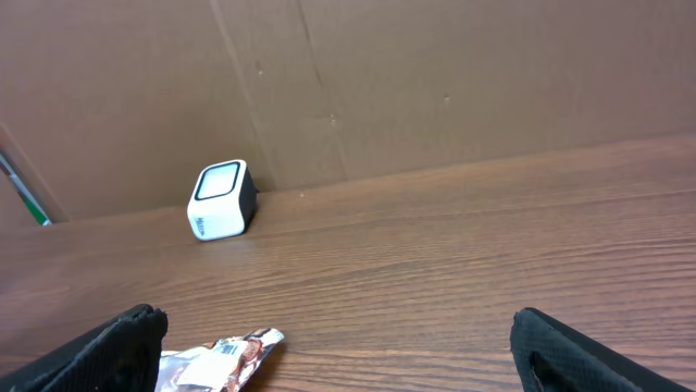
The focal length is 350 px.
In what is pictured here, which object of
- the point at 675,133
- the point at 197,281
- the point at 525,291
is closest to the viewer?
the point at 525,291

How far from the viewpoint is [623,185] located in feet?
1.417

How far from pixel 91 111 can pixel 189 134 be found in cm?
22.5

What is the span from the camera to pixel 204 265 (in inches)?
20.04

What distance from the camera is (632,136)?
53.1cm

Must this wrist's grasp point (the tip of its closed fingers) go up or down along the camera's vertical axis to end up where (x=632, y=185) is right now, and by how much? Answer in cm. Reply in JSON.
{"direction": "up", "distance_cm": 4.6}

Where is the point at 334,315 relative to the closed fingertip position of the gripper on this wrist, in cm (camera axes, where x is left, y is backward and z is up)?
(1.0, -26.3, -8.8)

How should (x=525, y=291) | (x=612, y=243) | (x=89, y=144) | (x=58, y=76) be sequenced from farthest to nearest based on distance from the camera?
(x=89, y=144) → (x=58, y=76) → (x=612, y=243) → (x=525, y=291)

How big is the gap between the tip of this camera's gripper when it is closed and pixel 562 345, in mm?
51

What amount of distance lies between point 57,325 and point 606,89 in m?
0.830

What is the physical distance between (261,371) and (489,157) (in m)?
0.475

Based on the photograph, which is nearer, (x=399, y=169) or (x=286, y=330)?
(x=286, y=330)

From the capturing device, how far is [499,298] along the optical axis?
323mm

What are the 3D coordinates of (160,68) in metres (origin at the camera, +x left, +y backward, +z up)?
(0.337, -0.639, 0.231)

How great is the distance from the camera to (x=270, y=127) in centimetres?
64.9

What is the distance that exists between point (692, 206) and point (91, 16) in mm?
914

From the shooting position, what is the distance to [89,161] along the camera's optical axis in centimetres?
79.5

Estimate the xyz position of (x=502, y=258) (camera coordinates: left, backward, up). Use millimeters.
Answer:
(-167, -371, -68)

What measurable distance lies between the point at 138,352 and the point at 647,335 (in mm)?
331

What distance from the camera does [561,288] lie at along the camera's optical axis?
0.317 metres

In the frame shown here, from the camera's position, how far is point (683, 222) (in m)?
0.351

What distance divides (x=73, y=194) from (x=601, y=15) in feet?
3.652

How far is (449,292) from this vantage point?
1.136 ft

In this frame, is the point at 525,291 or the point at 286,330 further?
the point at 286,330

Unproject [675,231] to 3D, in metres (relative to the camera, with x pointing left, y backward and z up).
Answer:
(-0.325, -0.343, -0.036)

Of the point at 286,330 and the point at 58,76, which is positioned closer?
the point at 286,330

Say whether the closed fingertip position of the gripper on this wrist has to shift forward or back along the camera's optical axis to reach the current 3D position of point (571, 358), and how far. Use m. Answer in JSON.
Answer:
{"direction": "back", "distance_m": 0.024}
